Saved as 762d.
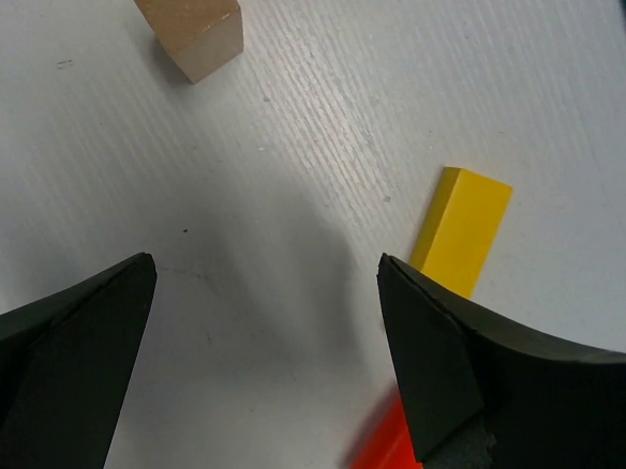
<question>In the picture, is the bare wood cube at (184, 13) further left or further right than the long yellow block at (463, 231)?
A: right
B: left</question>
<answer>B</answer>
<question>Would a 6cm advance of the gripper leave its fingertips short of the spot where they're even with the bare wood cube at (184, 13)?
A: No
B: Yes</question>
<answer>A</answer>
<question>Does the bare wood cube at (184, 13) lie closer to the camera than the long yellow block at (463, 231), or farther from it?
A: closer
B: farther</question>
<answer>A</answer>
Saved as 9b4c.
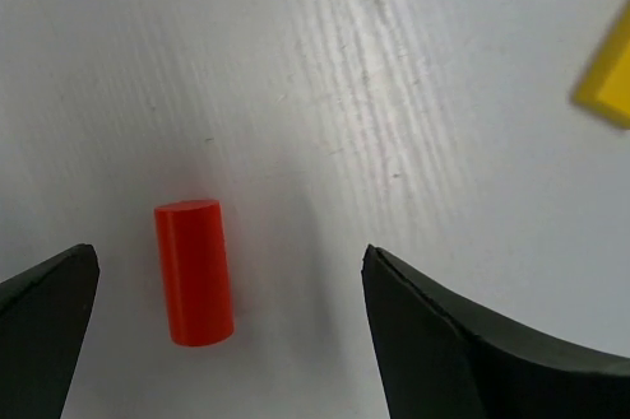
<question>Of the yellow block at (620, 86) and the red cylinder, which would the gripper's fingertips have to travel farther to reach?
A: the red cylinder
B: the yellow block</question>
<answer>B</answer>
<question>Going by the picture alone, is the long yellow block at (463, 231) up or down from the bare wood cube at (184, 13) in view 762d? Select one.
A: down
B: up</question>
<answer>A</answer>
